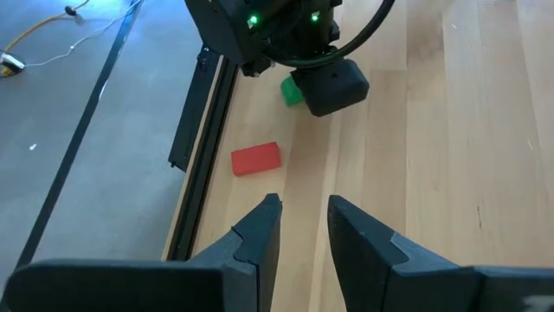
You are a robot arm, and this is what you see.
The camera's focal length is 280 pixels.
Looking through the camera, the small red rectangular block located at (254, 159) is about 35.4 centimeters away.
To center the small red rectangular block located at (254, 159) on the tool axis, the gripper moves 4.2 centimeters to the left and 6.6 centimeters down.
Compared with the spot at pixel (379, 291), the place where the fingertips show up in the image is higher.
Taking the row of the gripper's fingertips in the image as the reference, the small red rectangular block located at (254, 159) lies above it.
